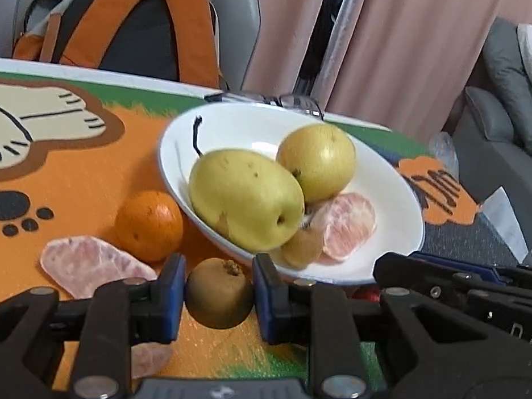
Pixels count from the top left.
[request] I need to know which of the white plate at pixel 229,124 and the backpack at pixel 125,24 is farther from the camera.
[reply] backpack
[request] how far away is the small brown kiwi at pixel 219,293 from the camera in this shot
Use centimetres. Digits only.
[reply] 12.7
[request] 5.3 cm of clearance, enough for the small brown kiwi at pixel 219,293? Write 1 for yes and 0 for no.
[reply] 1
